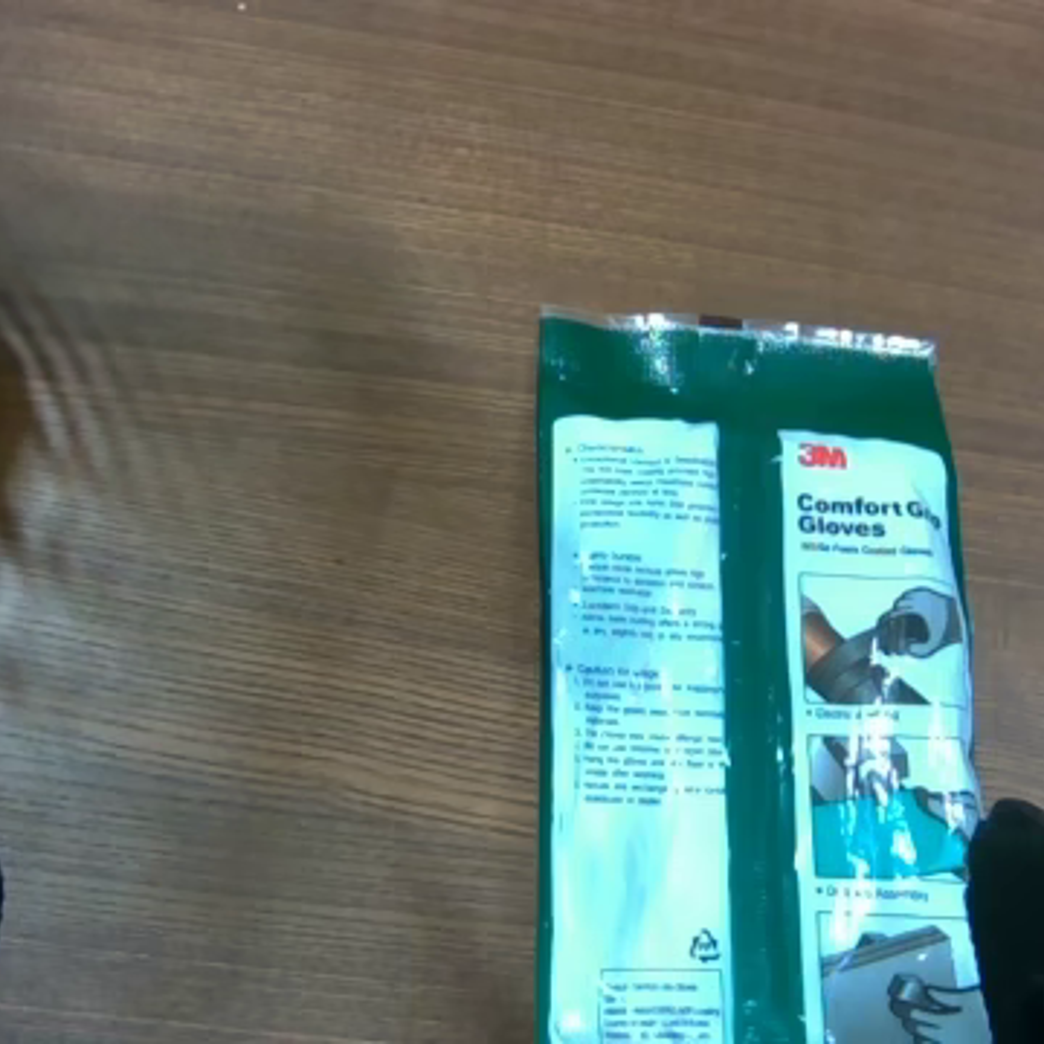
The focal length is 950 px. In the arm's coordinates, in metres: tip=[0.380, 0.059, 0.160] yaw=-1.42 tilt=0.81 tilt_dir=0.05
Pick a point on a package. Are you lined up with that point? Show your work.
Package: at (761, 807)
Where the gripper would land if lowered straight down: (422, 864)
Offset right in the image ≈ 0.092 m
Offset up in the image ≈ 0.014 m
Image right, in the arm's axes = (cos(yaw), sin(yaw)) = (cos(-1.42), sin(-1.42)) = (0.150, -0.989)
Image up, in the arm's axes = (-sin(yaw), cos(yaw)) = (0.989, 0.150)
Move = offset right × image right + offset up × image up = 0.092 × (0.150, -0.989) + 0.014 × (0.989, 0.150) = (0.028, -0.089) m
New position = tip + move = (0.380, 0.059) + (0.028, -0.089) = (0.408, -0.030) m
Length of the move = √(0.028² + (-0.089)²) = 0.093 m
Lined up (within 0.02 m)? 0.093 ≥ 0.02, so no
